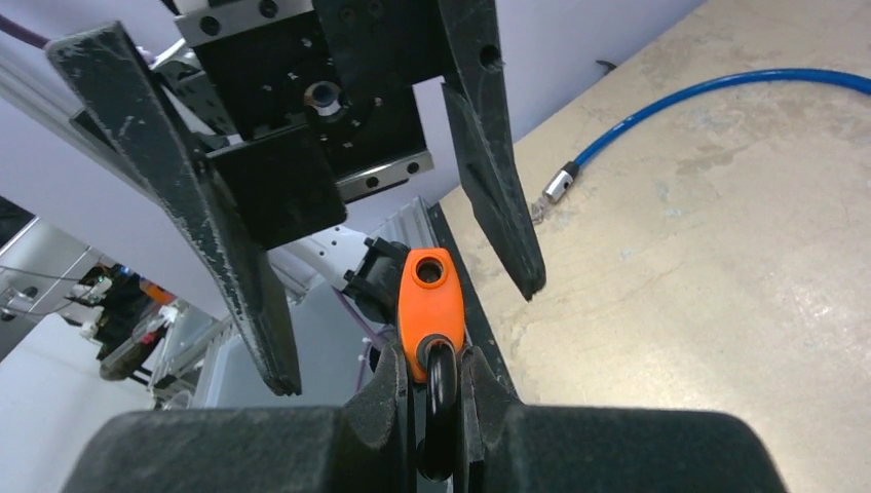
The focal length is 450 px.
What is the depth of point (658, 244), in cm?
48.2
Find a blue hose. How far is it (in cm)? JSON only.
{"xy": [799, 76], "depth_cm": 49.7}
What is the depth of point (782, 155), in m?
0.459
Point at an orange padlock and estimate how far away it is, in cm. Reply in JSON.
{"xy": [430, 313], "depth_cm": 13.3}
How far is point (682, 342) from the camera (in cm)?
40.7
